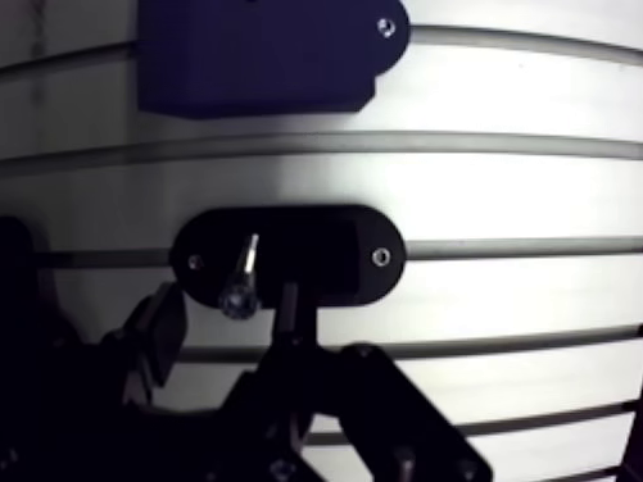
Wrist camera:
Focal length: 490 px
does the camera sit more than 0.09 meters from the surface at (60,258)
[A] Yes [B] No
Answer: [A]
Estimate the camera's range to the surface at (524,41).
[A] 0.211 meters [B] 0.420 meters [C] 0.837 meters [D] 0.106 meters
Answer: [A]
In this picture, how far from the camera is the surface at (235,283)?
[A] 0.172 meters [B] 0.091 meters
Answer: [A]
